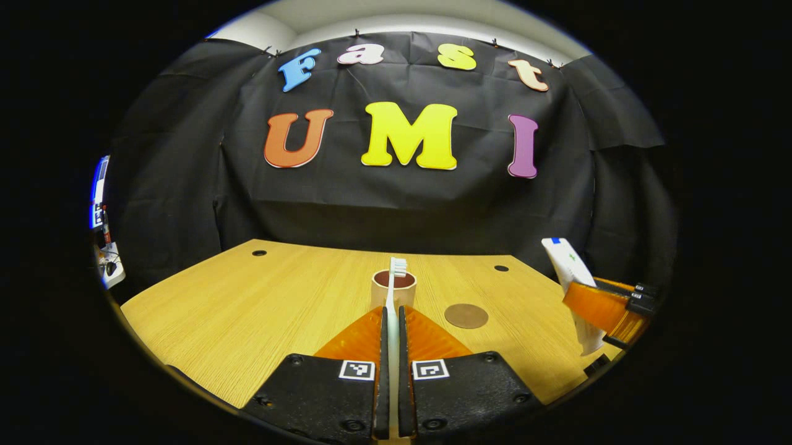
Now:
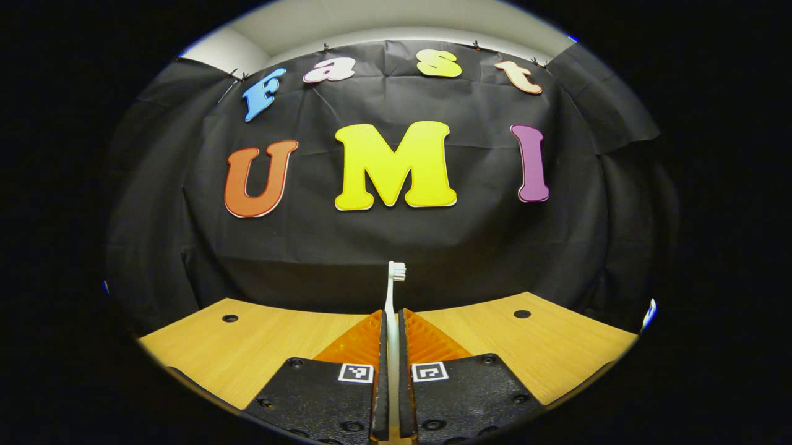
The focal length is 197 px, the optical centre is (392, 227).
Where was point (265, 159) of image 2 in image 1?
[304, 123]
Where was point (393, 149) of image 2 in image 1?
[411, 123]
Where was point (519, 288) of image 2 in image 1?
[504, 250]
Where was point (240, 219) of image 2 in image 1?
[277, 169]
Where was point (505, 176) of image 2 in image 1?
[498, 153]
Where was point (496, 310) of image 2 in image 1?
[482, 263]
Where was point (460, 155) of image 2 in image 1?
[463, 133]
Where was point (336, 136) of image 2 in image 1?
[366, 109]
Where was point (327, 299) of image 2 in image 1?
[345, 235]
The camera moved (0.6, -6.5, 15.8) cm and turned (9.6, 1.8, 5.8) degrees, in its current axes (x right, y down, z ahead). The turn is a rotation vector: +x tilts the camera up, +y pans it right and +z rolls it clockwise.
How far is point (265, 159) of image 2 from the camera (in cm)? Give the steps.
Match in image 1: (304, 123)
Lens distortion: too large to triangulate
Estimated depth: about 51.0 cm
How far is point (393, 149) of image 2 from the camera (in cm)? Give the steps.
Match in image 1: (411, 123)
Lens distortion: too large to triangulate
Estimated depth: about 53.0 cm
